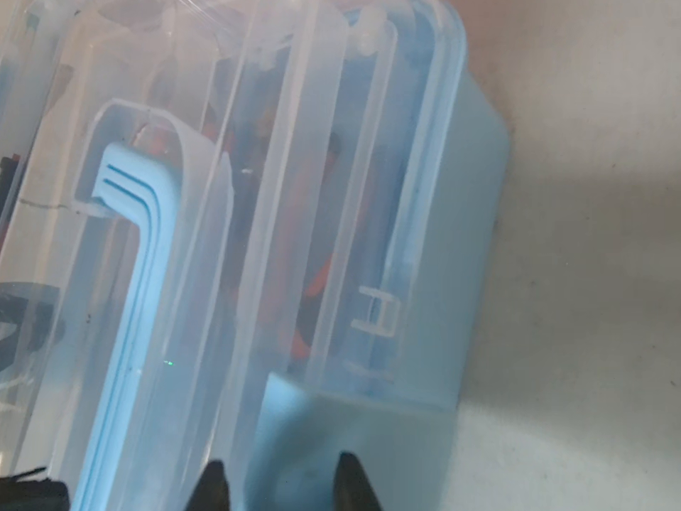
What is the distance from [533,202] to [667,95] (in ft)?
0.159

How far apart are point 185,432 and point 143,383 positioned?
0.051 ft

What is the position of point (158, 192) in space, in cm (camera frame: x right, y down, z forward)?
(-4.8, -1.5, 11.9)

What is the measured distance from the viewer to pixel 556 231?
0.589 ft

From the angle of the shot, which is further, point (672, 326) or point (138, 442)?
point (672, 326)

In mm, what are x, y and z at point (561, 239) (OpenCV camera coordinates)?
(73, -6, 178)

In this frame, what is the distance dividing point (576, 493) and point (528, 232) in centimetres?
7.8

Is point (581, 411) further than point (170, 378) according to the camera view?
Yes

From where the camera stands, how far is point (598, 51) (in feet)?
0.596

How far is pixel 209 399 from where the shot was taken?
111 millimetres

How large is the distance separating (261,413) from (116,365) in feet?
0.137

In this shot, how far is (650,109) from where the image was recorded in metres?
0.170

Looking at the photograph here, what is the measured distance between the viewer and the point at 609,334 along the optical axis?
167 millimetres

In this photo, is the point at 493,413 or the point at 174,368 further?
the point at 493,413

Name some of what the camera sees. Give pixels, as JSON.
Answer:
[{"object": "side latch", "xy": [287, 451]}]

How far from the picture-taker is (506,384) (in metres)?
0.180

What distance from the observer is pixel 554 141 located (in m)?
0.184

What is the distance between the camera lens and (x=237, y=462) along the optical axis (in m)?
0.107
